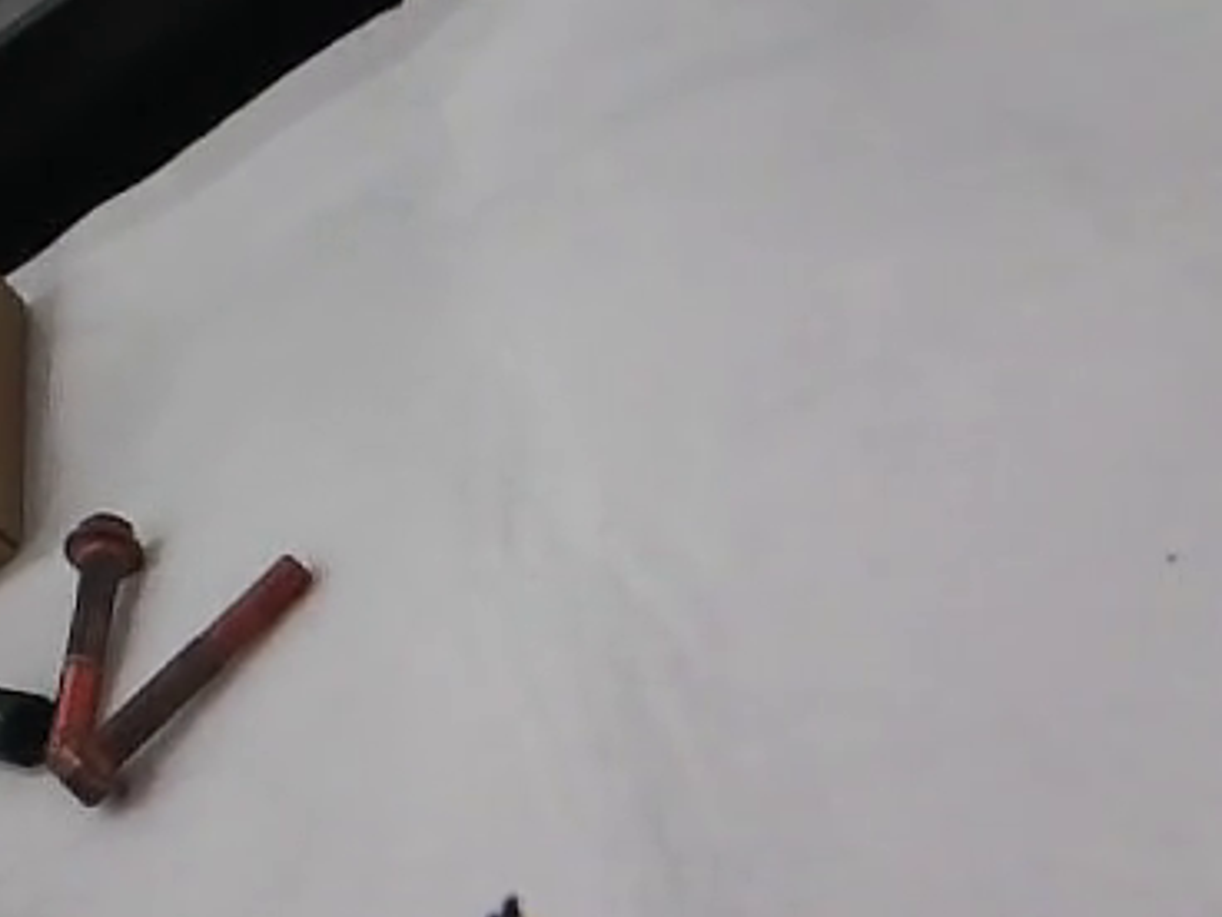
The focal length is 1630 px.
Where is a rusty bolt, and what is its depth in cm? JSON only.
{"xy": [104, 553], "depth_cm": 43.4}
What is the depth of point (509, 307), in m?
0.426
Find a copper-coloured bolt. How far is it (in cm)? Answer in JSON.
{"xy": [91, 762], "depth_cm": 37.5}
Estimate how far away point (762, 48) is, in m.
0.435
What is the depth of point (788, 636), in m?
0.301
